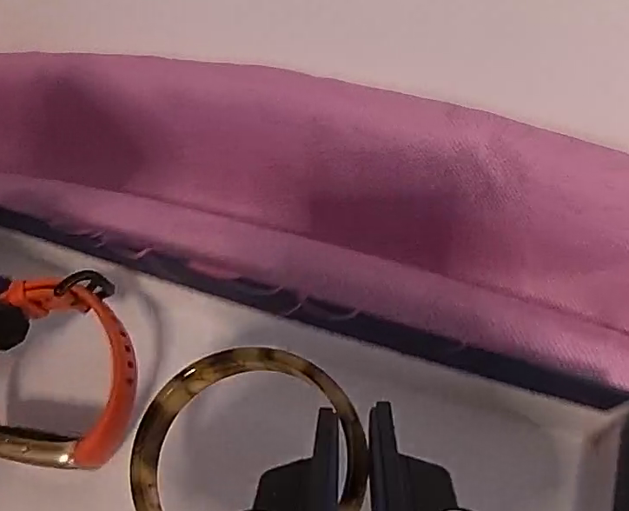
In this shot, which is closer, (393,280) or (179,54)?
(393,280)

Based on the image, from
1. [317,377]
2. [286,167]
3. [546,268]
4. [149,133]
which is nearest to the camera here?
[317,377]

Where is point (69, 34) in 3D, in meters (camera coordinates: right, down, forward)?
(-0.144, -0.131, 0.270)

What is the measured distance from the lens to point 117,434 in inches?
5.77

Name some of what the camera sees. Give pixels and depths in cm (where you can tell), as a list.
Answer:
- pink daisy-print cloth (519, 231): 20.7 cm
- watch (122, 389): 15.2 cm
- tortoiseshell bangle (171, 413)

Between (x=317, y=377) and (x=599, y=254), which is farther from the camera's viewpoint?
(x=599, y=254)

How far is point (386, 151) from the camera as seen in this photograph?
0.21 metres

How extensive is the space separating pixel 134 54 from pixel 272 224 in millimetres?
122

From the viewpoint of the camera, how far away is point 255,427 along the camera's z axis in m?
0.16

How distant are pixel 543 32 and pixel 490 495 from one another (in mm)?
163

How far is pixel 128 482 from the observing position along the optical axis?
15.3cm

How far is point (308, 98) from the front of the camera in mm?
223

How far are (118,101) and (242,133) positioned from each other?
0.08 metres

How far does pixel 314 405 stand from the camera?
0.548 feet

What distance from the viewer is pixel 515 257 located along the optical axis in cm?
21.5

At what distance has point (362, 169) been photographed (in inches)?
8.83

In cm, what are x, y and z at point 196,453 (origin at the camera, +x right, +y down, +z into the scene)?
(-3.8, 6.2, 15.8)

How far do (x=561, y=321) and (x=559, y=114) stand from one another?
0.08 m
